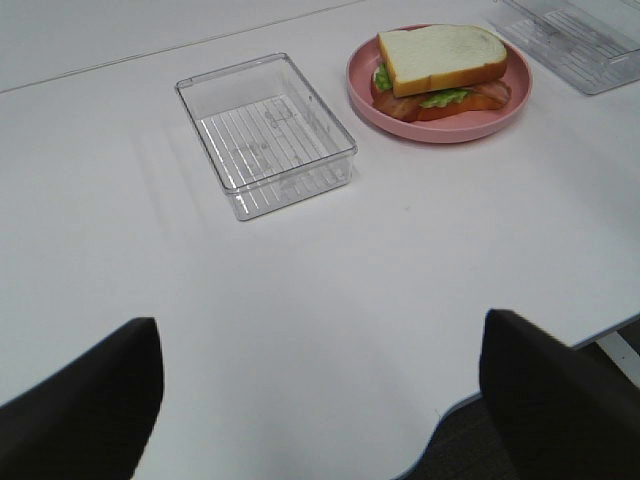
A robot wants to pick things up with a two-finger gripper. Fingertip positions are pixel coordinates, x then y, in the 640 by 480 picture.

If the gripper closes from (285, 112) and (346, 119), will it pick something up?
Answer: Yes

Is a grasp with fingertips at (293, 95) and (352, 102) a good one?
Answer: No

